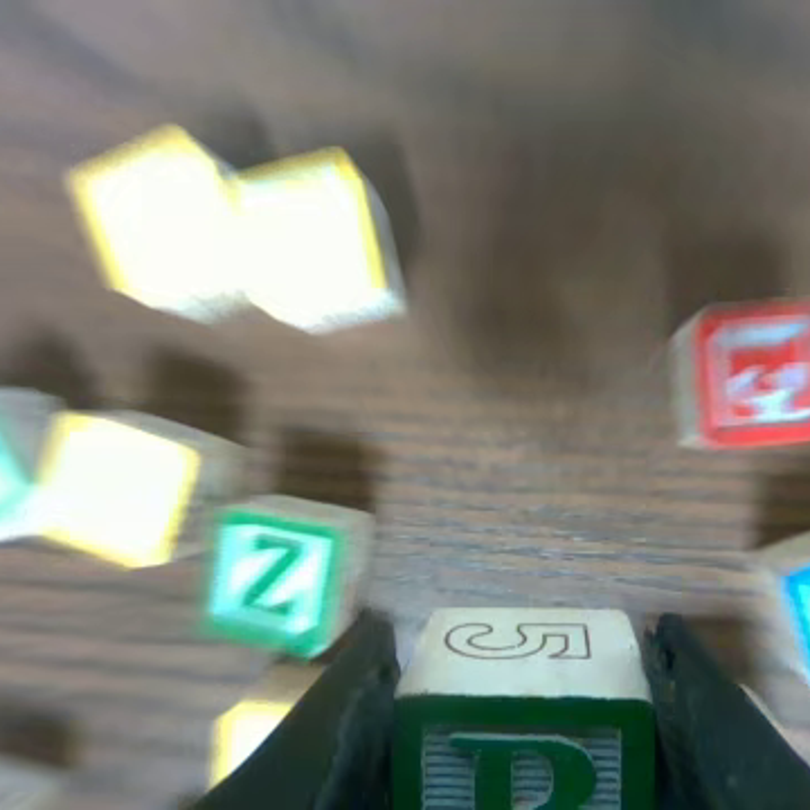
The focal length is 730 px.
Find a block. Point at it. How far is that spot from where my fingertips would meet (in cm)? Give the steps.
Where the fingertips would meet: at (499, 664), depth ~ 9.5 cm
Block: at (525, 696), depth ~ 7.9 cm
Forward = object depth - fingertip depth = 7.9 - 9.5 = -1.6 cm
Right of the fingertips ~ 0.3 cm
Down from the fingertips ~ -0.2 cm
Total distance = sqrt(forward**2 + right**2 + down**2) = sqrt((-1.6)**2 + 0.3**2 + (-0.2)**2) = 1.6 cm
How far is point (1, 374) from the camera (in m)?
0.211
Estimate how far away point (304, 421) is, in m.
0.205
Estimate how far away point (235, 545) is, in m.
0.174
